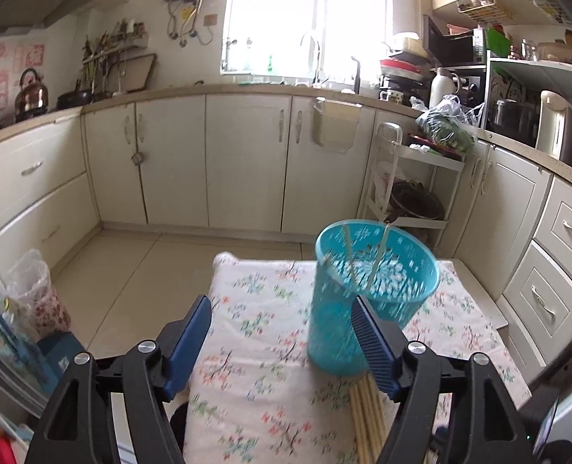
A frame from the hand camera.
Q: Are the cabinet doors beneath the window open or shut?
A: The cabinet doors beneath the window are shut.
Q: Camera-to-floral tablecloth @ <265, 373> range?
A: roughly 0.254 metres
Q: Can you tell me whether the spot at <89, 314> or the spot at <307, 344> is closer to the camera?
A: the spot at <307, 344>
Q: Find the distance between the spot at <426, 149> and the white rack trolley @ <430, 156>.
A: roughly 0.031 metres
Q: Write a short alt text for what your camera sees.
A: A robot gripper faces a teal bucket on a flower-patterned tablecloth in a kitchen with white cabinets.
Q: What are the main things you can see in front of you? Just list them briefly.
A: Teal bucket, chopsticks, floral tablecloth, white cabinets, white trolley, kettle
